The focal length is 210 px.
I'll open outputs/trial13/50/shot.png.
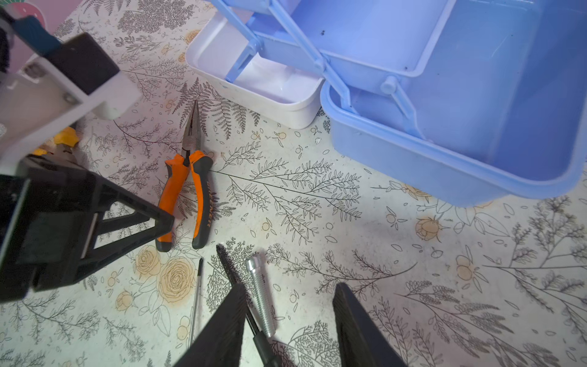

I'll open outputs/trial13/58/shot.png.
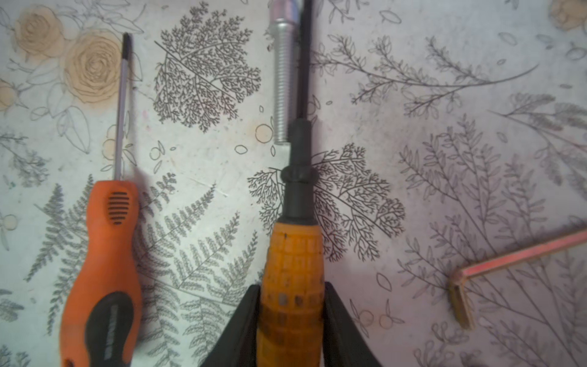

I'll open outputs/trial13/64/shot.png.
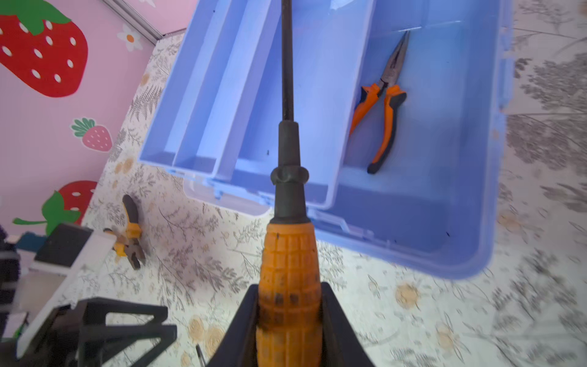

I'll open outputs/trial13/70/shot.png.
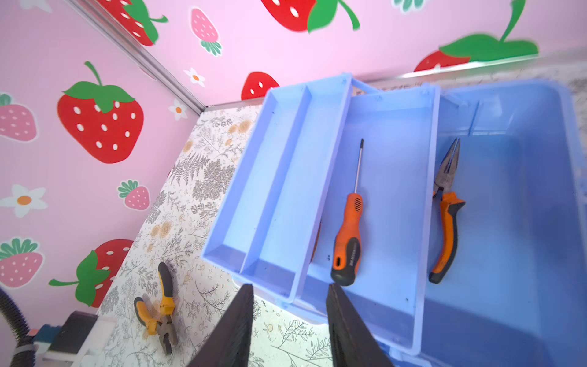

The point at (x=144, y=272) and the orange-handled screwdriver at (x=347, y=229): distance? 0.495 meters
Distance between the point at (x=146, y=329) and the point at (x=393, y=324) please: 0.456 meters
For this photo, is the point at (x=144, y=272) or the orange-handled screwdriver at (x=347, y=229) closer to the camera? the orange-handled screwdriver at (x=347, y=229)
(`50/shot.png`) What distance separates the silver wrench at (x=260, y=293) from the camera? 0.183 meters
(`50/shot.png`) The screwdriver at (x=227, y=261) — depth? 0.201 meters
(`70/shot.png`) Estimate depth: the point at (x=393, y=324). 0.164 meters
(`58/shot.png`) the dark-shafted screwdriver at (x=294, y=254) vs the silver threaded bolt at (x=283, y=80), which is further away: the silver threaded bolt
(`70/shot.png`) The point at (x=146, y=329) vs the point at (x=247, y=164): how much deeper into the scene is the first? 0.126 meters
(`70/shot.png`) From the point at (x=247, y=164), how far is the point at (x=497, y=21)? 0.380 meters
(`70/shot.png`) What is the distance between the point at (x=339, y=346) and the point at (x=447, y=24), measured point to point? 0.405 meters
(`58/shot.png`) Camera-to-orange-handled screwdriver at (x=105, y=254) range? 0.091 meters
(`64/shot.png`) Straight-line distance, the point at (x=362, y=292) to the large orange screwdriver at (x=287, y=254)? 0.179 meters
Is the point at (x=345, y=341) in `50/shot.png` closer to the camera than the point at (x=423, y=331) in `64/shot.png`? yes
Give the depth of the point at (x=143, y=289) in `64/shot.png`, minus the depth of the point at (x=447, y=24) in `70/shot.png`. 0.056 meters
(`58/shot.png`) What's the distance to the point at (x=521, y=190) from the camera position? 0.095 meters
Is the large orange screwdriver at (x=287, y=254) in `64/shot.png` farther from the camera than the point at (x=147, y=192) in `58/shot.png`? no
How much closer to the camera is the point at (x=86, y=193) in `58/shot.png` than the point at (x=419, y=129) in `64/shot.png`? 0.118 meters
